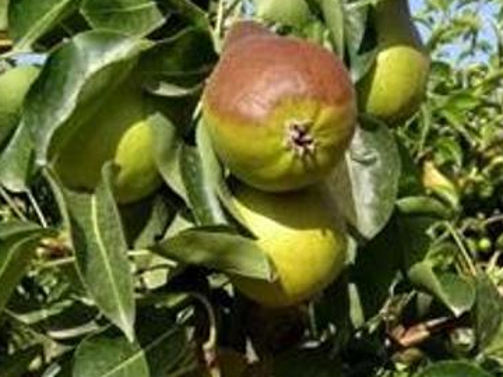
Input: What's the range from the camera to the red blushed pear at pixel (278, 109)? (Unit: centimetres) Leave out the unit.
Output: 74.0
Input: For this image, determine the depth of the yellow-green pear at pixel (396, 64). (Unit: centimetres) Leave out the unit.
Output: 83.3
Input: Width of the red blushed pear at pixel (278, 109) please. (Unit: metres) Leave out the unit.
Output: 0.065
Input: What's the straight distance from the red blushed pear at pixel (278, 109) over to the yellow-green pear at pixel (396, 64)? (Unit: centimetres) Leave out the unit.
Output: 10.9
